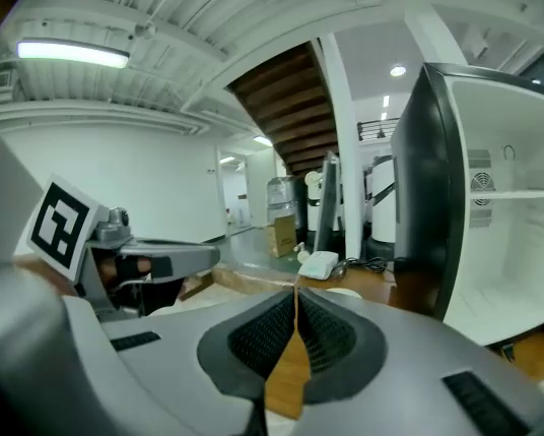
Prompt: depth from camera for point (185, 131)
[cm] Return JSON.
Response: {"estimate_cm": 306.2}

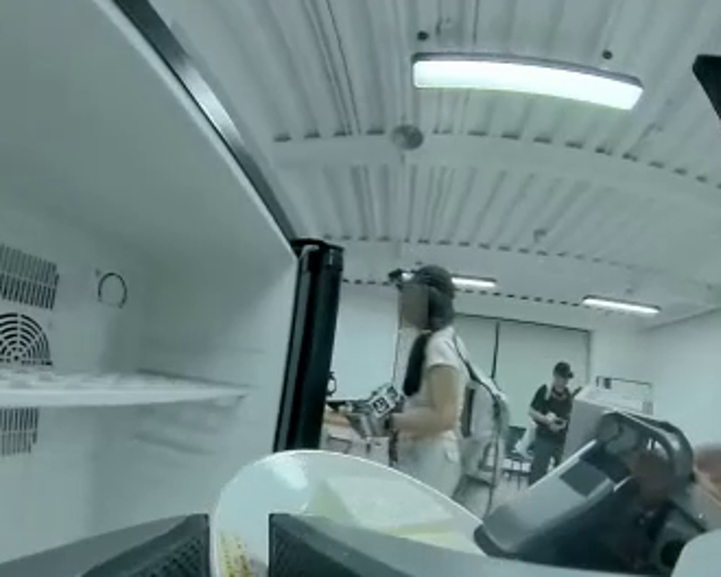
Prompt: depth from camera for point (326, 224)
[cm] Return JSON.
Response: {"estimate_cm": 516.4}

